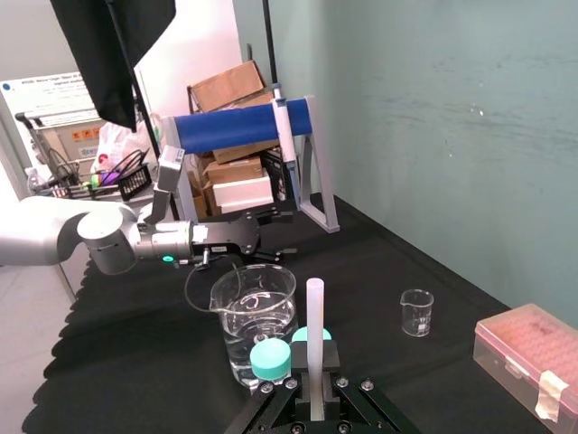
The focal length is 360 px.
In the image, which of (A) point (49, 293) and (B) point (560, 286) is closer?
(B) point (560, 286)

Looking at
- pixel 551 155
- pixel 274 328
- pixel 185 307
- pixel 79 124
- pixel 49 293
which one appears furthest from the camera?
pixel 49 293

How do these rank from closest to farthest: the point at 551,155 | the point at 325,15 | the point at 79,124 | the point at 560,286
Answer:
the point at 551,155, the point at 560,286, the point at 325,15, the point at 79,124

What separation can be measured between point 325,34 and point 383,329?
1.225 meters

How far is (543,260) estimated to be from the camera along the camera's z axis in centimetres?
73.1

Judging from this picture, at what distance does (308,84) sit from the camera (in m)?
1.603

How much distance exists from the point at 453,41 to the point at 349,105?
536 millimetres

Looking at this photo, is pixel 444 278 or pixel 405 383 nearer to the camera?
pixel 405 383

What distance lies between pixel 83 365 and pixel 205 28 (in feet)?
8.336

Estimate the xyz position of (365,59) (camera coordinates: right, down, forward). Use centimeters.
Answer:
(23.5, -52.9, 114.6)

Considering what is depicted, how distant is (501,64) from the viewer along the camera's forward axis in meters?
0.711

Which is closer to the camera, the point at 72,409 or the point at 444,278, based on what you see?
the point at 72,409

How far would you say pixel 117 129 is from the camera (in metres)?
1.403

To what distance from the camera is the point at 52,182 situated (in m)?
1.382

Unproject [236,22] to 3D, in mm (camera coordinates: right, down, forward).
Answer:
(-400, -1421, 2501)

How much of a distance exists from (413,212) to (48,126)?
5.360 ft

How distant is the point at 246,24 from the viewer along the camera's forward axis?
90.93 inches

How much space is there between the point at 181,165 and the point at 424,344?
1.216 feet

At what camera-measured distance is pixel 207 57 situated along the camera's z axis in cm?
253.0

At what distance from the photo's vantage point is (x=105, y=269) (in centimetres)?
50.3

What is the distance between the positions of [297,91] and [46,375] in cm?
157.8

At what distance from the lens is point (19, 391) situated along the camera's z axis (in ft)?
4.681

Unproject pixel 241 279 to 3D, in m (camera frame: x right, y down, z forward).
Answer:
(-0.062, 0.069, 0.430)
